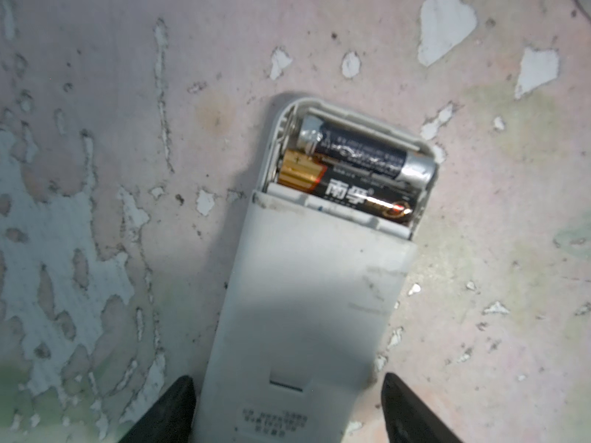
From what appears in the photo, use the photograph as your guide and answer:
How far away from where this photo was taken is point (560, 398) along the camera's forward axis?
4.24 inches

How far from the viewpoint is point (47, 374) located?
88 mm

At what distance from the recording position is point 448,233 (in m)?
0.095

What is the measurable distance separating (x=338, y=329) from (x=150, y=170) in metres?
0.080

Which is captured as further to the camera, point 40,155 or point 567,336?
point 567,336

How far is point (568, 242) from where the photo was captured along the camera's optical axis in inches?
3.92

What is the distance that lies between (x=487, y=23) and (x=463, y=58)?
11 mm

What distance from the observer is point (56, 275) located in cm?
8.4

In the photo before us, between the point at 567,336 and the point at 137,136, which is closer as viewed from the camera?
the point at 137,136

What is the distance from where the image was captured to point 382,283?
3.03 inches

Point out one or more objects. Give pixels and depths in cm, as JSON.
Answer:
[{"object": "small remote", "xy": [309, 291], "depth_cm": 7.5}]

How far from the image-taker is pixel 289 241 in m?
0.073

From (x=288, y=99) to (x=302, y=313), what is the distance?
0.066 meters

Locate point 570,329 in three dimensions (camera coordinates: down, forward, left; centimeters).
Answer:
(4.1, 10.4, -11.3)

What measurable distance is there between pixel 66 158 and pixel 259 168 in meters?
0.064

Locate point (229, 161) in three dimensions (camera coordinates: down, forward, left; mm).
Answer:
(-19, 86, 23)

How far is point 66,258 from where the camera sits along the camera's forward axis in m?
0.084
